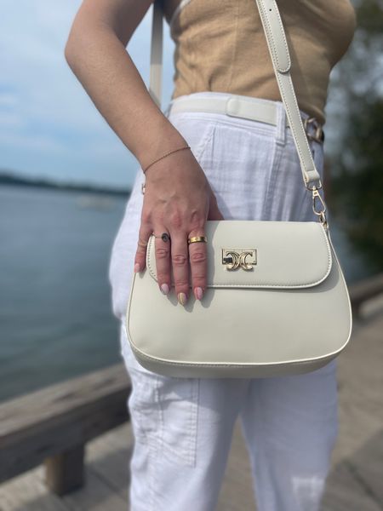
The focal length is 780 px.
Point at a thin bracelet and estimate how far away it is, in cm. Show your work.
Pixel: (165, 156)
Endpoints: (142, 170), (189, 146)
Apparent size = √((189 - 142)² + (170 - 146)²) = 53 px
True size ≈ 5.6 cm
Distance = focal length × true size / apparent size = 780 × 5.6 / 53 = 82.4 cm
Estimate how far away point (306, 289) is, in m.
0.88
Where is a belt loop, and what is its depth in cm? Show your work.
Pixel: (281, 123)
Endpoints: (280, 101), (281, 145)
Apparent size = √((281 - 280)² + (145 - 101)²) = 44 px
True size ≈ 5.0 cm
Distance = focal length × true size / apparent size = 780 × 5.0 / 44 = 88.6 cm
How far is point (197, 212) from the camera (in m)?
0.83
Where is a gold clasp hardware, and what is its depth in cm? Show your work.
Pixel: (319, 206)
Endpoints: (313, 186), (326, 228)
Apparent size = √((326 - 313)² + (228 - 186)²) = 44 px
True size ≈ 5.2 cm
Distance = focal length × true size / apparent size = 780 × 5.2 / 44 = 92.2 cm
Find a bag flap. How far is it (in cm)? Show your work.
Pixel: (262, 254)
Endpoints: (146, 255), (330, 254)
Apparent size = √((330 - 146)² + (255 - 254)²) = 184 px
True size ≈ 20.4 cm
Distance = focal length × true size / apparent size = 780 × 20.4 / 184 = 86.5 cm
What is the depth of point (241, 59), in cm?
89.2
